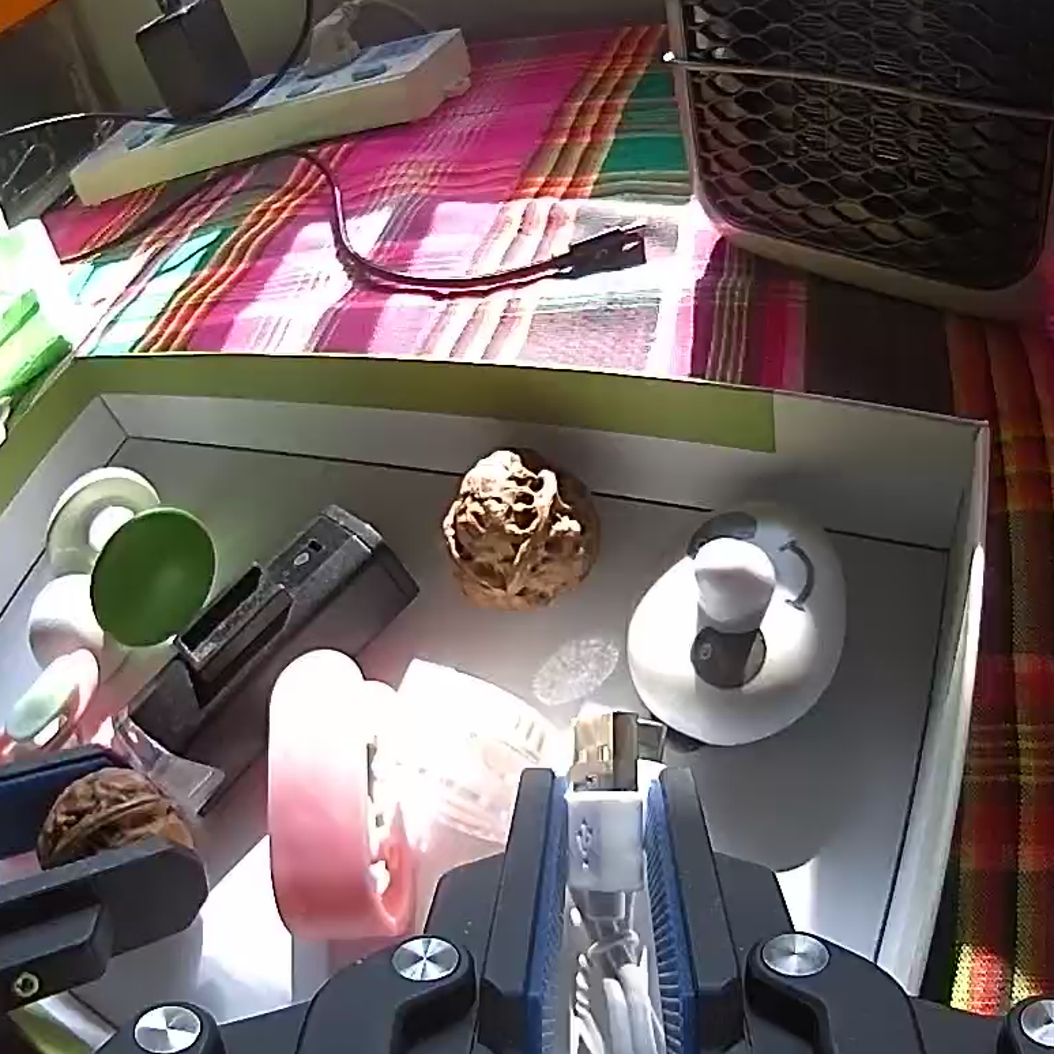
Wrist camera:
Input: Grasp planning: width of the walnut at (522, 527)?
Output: The real width of the walnut at (522, 527) is roughly 29 mm.
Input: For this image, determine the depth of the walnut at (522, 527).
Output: From the lens, the walnut at (522, 527) is about 149 mm away.
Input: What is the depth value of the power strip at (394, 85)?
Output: The power strip at (394, 85) has a depth from the camera of 337 mm.
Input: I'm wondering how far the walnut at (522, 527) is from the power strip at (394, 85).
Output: The 3D distance between the power strip at (394, 85) and the walnut at (522, 527) comes to 305 mm.
